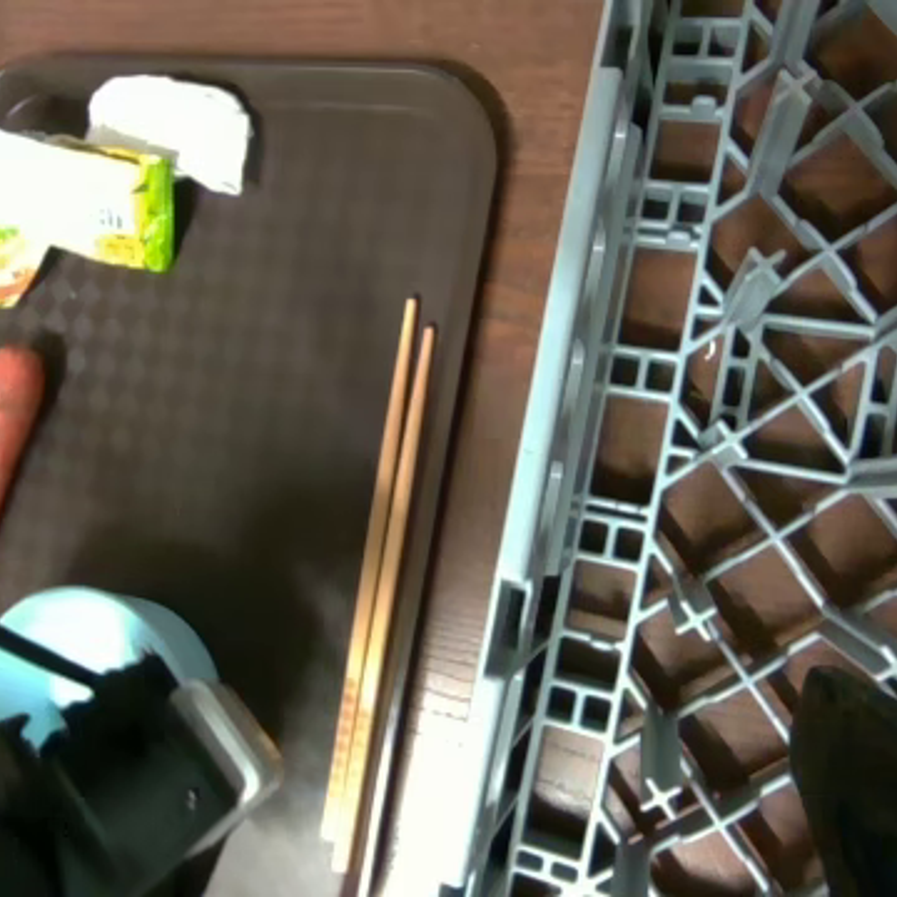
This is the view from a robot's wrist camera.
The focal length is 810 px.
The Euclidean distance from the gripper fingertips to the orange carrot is 0.36 meters.
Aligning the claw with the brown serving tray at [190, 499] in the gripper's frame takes 0.10 meters left and 0.11 meters down.
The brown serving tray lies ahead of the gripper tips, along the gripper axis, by 0.27 meters.
